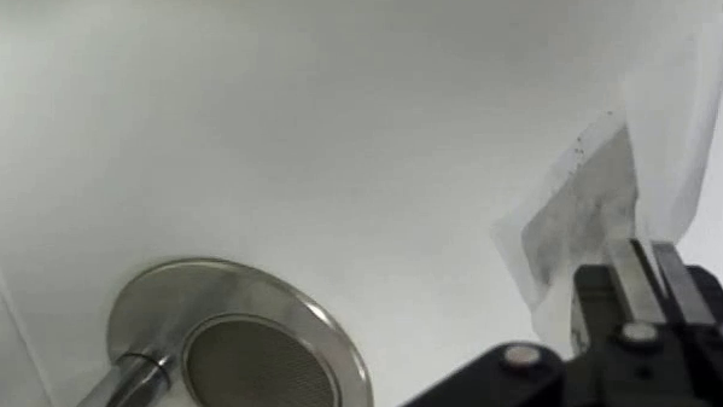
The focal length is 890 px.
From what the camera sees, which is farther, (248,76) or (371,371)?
(371,371)

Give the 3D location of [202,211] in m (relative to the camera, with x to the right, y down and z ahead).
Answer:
(-0.110, 0.006, 0.647)

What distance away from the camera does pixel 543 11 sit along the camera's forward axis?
490mm

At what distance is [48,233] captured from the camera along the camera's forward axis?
70.9 centimetres

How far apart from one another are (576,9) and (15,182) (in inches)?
17.23

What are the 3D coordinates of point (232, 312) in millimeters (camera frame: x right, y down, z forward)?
(-95, 82, 686)

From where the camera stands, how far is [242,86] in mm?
585

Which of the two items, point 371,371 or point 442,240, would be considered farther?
point 371,371

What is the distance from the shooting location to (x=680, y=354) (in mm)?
120

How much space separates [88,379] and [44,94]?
0.863 feet

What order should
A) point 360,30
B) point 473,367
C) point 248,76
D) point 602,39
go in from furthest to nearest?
point 248,76 > point 360,30 > point 602,39 > point 473,367

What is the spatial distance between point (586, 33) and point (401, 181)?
158mm

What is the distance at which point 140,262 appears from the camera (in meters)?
0.693

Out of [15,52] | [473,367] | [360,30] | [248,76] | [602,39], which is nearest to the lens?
[473,367]

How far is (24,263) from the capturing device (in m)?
0.735

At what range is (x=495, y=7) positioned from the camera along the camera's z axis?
19.66 inches

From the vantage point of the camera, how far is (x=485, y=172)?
552 mm

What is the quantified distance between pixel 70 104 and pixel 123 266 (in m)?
0.132

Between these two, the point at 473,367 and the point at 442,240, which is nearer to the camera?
the point at 473,367

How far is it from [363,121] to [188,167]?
139 mm

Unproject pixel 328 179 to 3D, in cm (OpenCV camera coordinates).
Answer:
(-2.0, -1.6, 59.7)

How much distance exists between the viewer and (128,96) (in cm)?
61.9

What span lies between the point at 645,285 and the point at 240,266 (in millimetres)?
535
